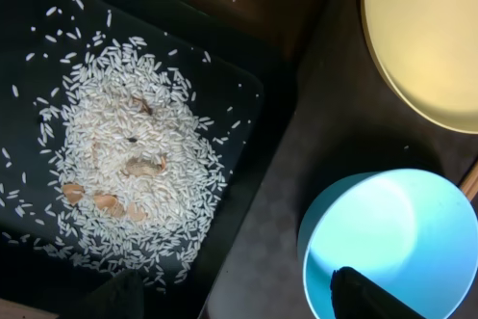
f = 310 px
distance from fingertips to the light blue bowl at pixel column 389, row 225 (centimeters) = 18.7
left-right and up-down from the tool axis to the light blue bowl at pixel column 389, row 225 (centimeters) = 11.9 right, then 6.8 down
